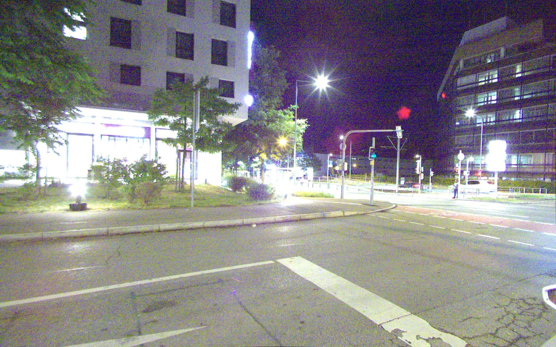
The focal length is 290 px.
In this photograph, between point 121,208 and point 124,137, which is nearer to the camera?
point 121,208

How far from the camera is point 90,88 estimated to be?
773 centimetres

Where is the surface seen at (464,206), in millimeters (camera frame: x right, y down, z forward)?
(9710, 1551, 15028)

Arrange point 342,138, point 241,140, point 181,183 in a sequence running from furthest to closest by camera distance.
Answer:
point 241,140 → point 342,138 → point 181,183

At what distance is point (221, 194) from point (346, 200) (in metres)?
6.31

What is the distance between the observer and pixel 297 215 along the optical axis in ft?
30.3

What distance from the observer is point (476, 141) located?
54.8 metres

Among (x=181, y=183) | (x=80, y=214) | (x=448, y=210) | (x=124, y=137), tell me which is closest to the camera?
(x=80, y=214)

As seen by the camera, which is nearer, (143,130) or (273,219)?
(273,219)

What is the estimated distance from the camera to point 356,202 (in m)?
14.0

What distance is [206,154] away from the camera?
21.0 metres

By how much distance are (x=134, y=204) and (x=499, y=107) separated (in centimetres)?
6345

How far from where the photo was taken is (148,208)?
336 inches

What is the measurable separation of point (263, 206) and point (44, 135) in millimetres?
7033

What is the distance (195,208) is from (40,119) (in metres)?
6.61

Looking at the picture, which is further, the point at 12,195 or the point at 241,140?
the point at 241,140

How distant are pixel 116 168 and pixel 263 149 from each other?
20.8 metres

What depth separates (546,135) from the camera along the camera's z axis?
4634 centimetres

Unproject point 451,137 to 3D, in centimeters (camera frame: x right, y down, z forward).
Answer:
(3573, -757, 5940)

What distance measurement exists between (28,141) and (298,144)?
28.4 metres

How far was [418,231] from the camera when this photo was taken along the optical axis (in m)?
7.47

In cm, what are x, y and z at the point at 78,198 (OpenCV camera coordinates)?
(-694, 75, 984)

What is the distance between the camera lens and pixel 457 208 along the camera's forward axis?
1382 cm
